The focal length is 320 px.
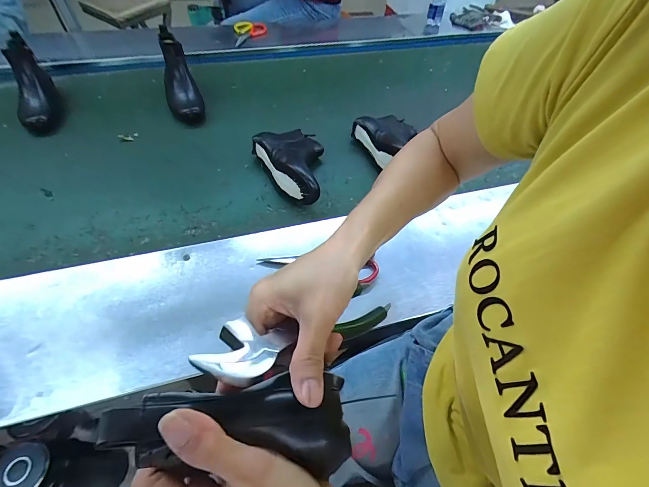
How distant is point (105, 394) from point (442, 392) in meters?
0.434

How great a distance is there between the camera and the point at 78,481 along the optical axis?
484 millimetres

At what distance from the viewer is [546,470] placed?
15.8cm

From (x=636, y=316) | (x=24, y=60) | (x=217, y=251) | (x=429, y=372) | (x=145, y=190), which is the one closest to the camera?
(x=636, y=316)

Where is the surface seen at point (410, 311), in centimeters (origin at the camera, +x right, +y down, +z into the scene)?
(14.0, 11.0, 52.6)

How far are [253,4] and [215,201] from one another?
35.48 inches

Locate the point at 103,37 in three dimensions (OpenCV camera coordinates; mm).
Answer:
(-712, -664, 1042)

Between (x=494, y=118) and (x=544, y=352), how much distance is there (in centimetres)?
18.1

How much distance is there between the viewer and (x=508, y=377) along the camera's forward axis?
18.8 centimetres

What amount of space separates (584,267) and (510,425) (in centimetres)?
9.5

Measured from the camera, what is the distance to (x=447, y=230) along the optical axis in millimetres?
624

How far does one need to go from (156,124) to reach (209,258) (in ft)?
1.600

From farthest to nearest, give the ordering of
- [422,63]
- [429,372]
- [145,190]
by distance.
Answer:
[422,63] > [145,190] > [429,372]

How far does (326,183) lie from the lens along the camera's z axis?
73.5 cm

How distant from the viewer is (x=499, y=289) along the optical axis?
0.197m

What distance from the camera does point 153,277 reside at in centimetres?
53.8

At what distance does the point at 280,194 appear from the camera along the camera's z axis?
27.66 inches

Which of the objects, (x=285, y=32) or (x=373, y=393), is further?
(x=285, y=32)

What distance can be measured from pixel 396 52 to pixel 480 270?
1134mm

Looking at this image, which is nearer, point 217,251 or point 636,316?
point 636,316

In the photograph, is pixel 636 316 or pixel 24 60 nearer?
pixel 636 316

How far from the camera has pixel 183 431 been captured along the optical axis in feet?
0.569

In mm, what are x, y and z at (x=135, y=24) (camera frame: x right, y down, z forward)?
(-857, -993, 1466)
